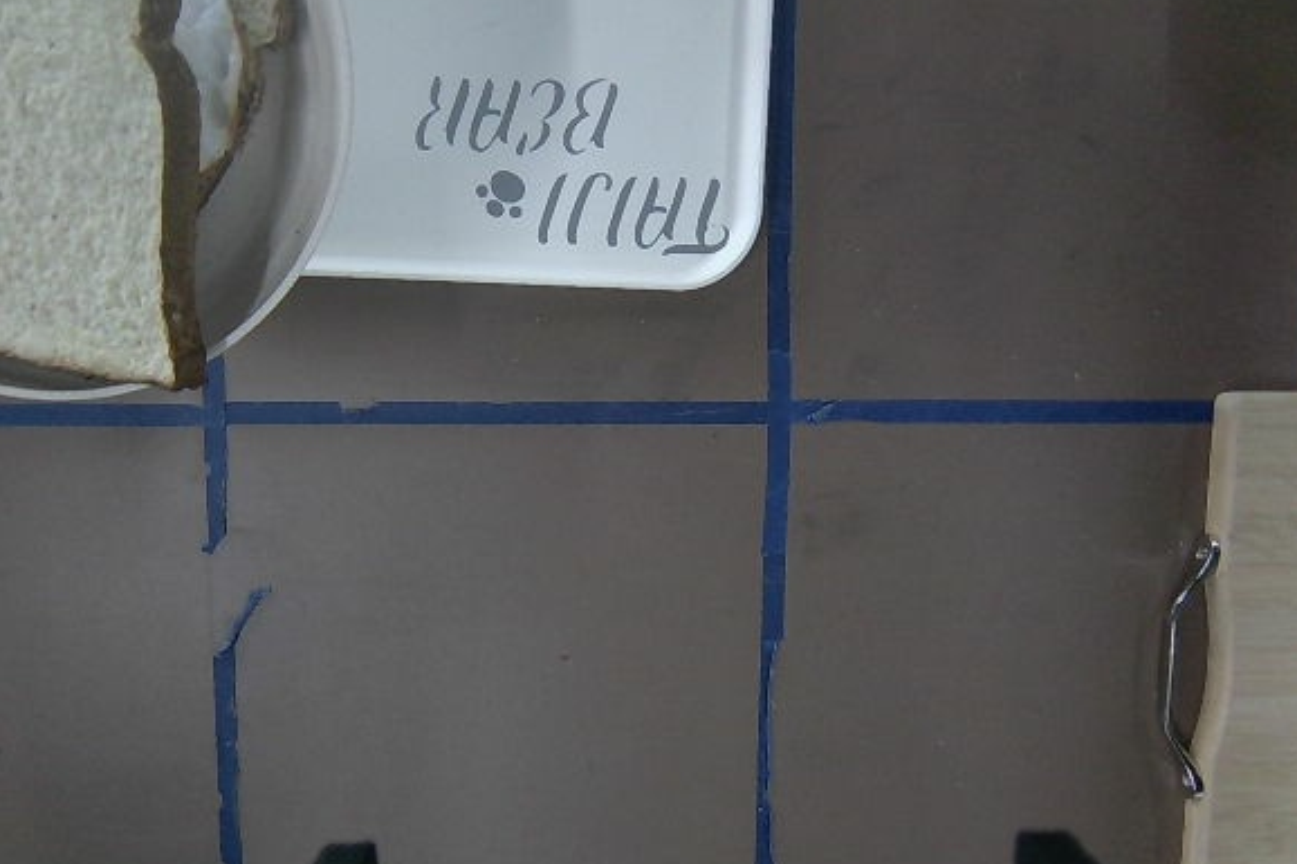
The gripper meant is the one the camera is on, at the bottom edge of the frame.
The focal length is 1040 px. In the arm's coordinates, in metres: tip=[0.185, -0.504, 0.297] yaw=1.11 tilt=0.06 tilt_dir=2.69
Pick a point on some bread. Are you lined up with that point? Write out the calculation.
Bread: at (41, 86)
Where the gripper would land: (643, 580)
Offset right in the picture ≈ -0.163 m
Offset up in the picture ≈ 0.162 m
Picture right, in the arm's axes = (cos(yaw), sin(yaw)) = (cos(1.11), sin(1.11)) = (0.445, 0.896)
Picture up, in the arm's axes = (-sin(yaw), cos(yaw)) = (-0.896, 0.445)
Move = offset right × picture right + offset up × picture up = -0.163 × (0.445, 0.896) + 0.162 × (-0.896, 0.445) = (-0.218, -0.074) m
Target = tip + move = (0.185, -0.504) + (-0.218, -0.074) = (-0.033, -0.578) m
Length of the move = √((-0.218)² + (-0.074)²) = 0.230 m
Lined up (within 0.02 m)? 0.230 ≥ 0.02, so no
